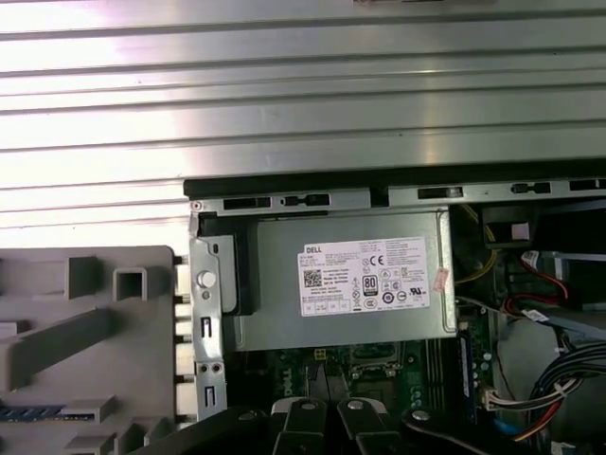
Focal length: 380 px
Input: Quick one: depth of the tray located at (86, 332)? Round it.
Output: 0.33 meters
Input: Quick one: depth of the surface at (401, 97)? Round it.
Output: 0.39 meters
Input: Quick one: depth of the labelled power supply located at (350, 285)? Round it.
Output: 0.22 meters
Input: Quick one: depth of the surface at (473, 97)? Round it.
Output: 0.39 meters
